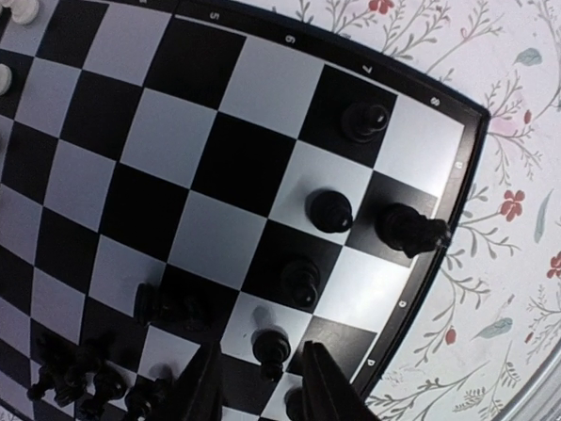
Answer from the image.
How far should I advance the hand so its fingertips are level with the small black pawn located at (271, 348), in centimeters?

Looks like 1.9 cm.

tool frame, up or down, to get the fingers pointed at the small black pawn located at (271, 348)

Shift down.

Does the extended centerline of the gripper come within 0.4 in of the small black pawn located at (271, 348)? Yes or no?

No.

